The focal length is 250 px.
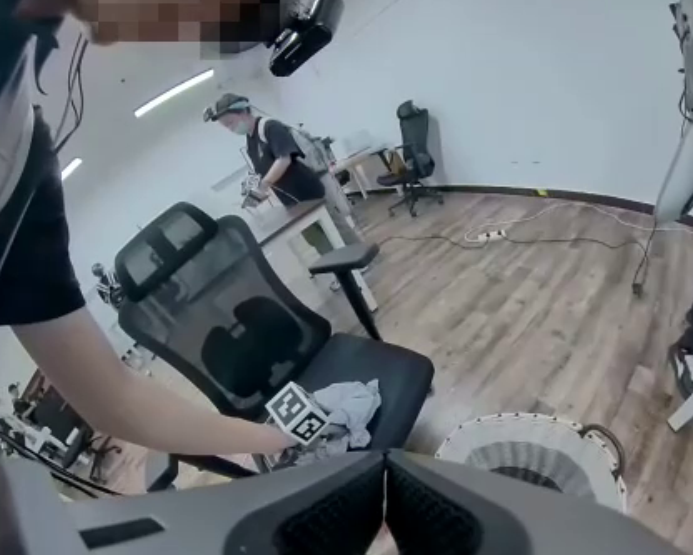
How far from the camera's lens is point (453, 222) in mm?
2173

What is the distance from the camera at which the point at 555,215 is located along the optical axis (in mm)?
1578

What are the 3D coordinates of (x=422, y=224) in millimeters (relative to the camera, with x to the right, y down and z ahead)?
(729, -542, 2436)

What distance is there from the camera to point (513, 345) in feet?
3.046

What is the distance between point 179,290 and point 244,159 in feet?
15.593

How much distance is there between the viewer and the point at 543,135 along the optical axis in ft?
5.315

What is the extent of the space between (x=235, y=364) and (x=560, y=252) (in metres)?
1.806

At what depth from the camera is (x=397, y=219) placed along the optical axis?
2.833 meters

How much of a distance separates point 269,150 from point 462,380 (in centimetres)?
172.3

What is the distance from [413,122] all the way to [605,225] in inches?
82.16

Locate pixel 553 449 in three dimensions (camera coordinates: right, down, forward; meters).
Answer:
(0.476, 0.386, 0.375)

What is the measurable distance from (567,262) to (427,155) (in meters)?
1.868

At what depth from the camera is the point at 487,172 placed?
2.291 meters

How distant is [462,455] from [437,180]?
9.948 feet

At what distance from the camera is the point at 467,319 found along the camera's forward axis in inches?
47.09

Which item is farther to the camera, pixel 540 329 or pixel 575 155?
pixel 575 155

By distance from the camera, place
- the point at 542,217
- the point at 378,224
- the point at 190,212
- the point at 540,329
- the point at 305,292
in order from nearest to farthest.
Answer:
the point at 190,212 < the point at 540,329 < the point at 542,217 < the point at 305,292 < the point at 378,224

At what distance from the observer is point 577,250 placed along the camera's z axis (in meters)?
1.187

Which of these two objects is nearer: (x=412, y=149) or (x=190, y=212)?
(x=190, y=212)

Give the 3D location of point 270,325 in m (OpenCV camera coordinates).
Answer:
(-0.264, 0.160, 0.863)

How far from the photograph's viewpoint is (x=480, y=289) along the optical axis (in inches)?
52.26

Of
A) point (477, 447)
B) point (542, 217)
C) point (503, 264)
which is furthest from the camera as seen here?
point (542, 217)

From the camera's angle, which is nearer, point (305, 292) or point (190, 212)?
point (190, 212)
